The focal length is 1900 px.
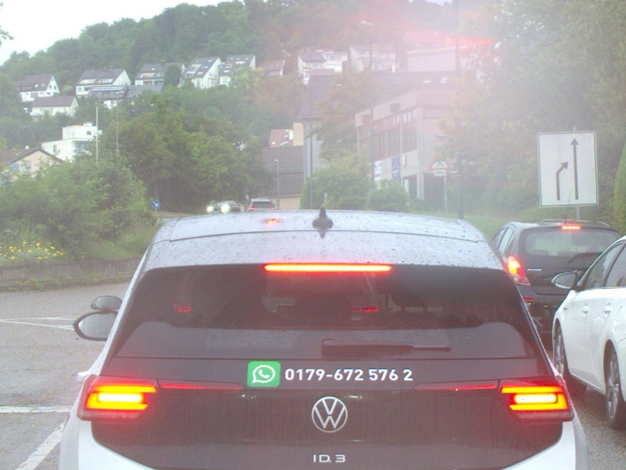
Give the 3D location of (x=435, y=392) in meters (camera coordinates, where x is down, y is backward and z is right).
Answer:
(0.49, -5.92, 0.38)

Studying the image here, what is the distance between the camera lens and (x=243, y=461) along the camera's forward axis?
577 centimetres

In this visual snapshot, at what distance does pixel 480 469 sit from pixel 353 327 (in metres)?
0.57

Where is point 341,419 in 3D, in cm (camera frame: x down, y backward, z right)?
(55, -572, 9)

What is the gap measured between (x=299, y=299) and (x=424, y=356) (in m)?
0.42

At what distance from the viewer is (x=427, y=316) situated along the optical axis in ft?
19.1

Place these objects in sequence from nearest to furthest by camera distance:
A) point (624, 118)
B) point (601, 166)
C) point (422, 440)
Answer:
point (422, 440)
point (601, 166)
point (624, 118)

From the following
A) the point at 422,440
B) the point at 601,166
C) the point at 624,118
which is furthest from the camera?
the point at 624,118

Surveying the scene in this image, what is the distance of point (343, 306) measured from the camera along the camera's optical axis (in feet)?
19.2

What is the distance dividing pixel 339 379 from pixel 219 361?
0.39 metres

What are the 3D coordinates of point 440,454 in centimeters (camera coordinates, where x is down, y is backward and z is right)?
(66, -578, 39)

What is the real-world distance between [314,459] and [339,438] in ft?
0.32

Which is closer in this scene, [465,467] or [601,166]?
[465,467]

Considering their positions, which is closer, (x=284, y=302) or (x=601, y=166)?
(x=284, y=302)

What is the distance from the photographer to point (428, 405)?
582cm

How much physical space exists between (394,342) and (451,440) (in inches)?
13.5

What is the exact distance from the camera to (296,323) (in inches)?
230

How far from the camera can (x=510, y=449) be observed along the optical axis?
5818mm

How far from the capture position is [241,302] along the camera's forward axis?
19.2 feet

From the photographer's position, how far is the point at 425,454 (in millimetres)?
5758

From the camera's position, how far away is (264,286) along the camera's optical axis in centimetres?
597

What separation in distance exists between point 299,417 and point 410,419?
1.13 ft

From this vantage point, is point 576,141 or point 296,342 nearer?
point 296,342
